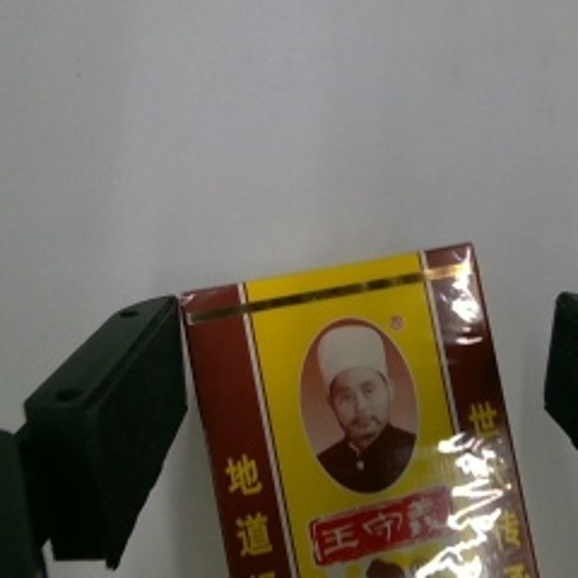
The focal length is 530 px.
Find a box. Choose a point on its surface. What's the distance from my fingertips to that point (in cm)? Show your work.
Where the fingertips would meet: at (363, 319), depth ~ 11.2 cm
Box: at (367, 485), depth ~ 9.9 cm
Ahead = object depth - fingertip depth = 9.9 - 11.2 = -1.3 cm
Right of the fingertips ~ 0.0 cm
Down from the fingertips ~ 3.1 cm
Straight-line distance = sqrt(ahead**2 + right**2 + down**2) = sqrt((-1.3)**2 + 0.0**2 + 3.1**2) = 3.4 cm
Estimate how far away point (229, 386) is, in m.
0.10
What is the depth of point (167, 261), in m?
0.12
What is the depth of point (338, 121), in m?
0.13
